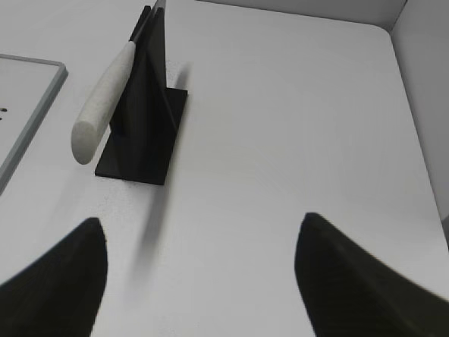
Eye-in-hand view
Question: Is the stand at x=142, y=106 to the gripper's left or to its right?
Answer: Easy: left.

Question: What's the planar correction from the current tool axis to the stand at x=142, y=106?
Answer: You'd move 0.058m to the left and 0.027m down.

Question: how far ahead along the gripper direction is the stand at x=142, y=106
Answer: Approx. 0.276m.

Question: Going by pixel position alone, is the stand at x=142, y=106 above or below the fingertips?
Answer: The stand at x=142, y=106 appears above the fingertips in the image.

